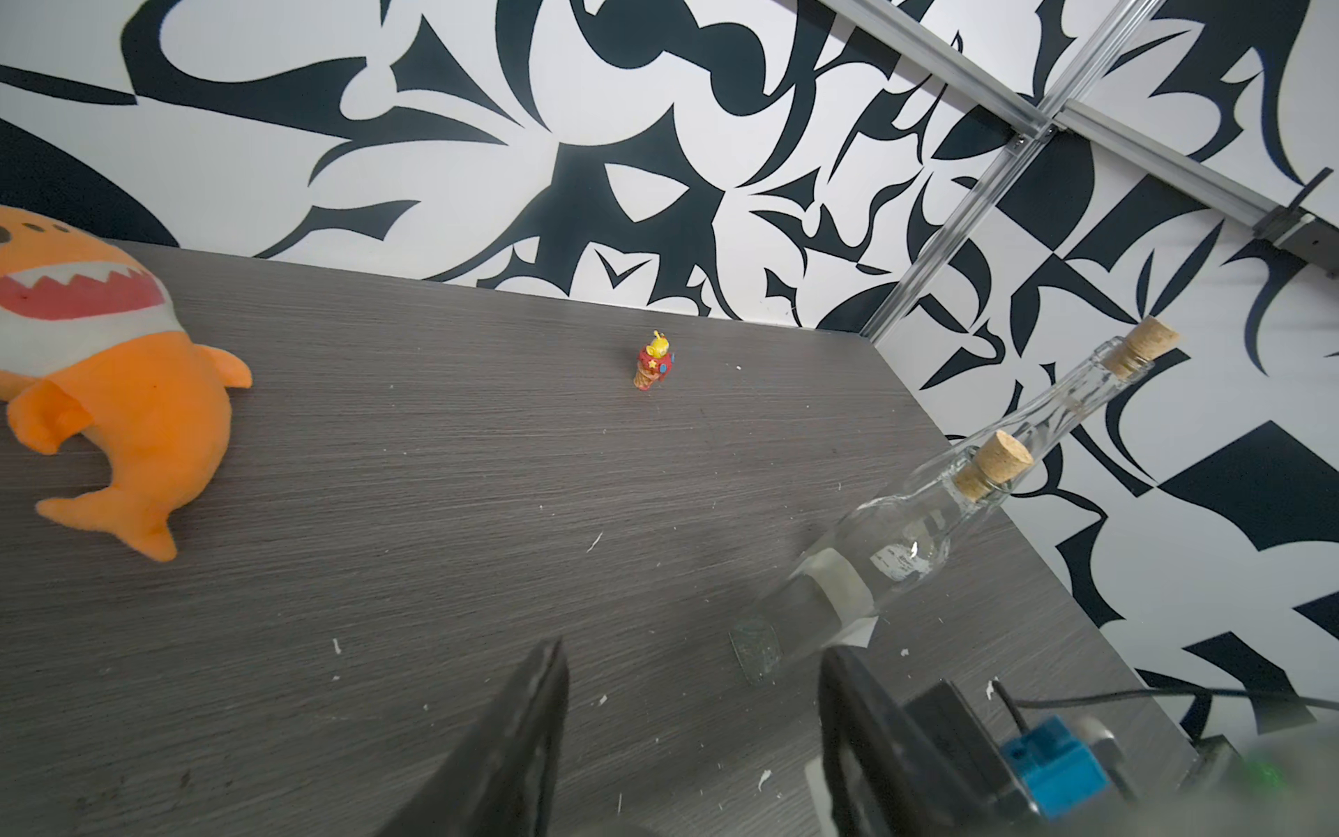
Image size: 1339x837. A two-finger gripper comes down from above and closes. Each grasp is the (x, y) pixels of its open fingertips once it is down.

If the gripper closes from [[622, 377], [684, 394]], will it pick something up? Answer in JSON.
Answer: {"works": false, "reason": "misses"}

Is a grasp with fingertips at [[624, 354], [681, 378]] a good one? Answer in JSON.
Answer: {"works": true}

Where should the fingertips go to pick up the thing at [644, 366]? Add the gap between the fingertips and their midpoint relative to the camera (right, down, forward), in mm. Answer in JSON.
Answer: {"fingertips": [[630, 357], [676, 372]], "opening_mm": 58, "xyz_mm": [-33, -40, 547]}

